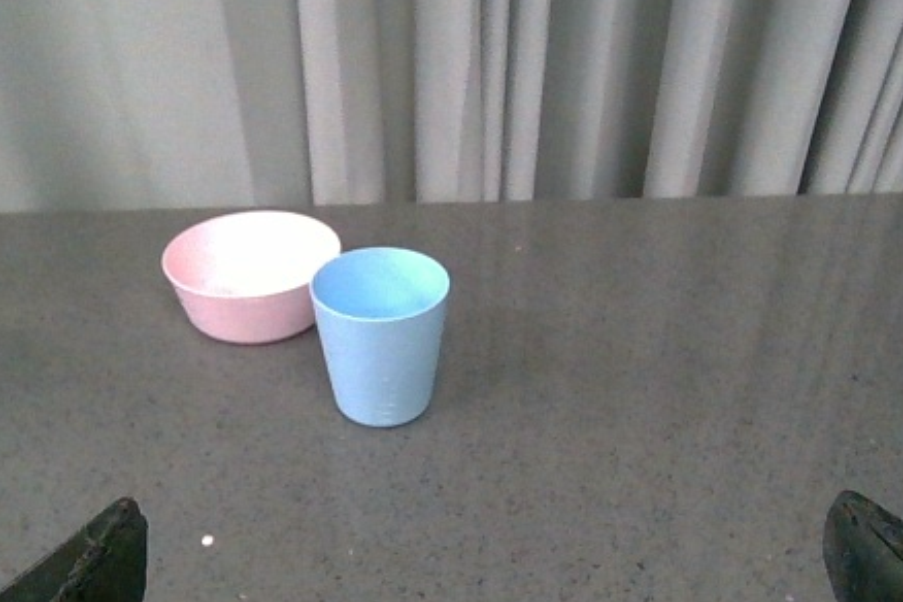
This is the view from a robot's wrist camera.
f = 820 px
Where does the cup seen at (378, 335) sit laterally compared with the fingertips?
2.8 cm to the left, approximately.

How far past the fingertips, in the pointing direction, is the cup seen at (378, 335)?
29.2 cm in the pointing direction.

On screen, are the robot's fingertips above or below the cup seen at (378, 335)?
The robot's fingertips appear below the cup seen at (378, 335) in the shot.

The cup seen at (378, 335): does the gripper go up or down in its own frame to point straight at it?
It's down.

